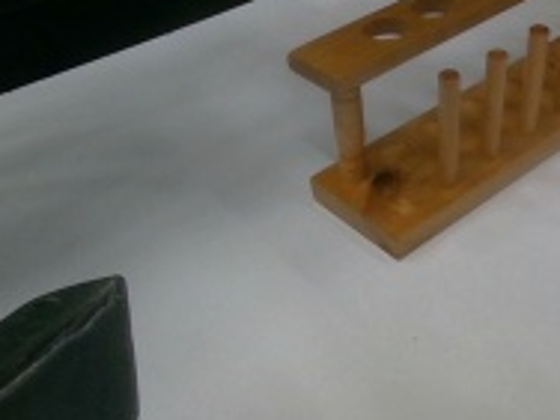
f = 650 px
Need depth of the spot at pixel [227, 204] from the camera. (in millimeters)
360

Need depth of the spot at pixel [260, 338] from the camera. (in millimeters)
282

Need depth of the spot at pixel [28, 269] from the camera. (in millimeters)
347

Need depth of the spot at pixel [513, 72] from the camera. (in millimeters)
385

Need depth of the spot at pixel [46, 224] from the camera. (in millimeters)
374

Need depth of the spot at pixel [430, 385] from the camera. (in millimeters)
245

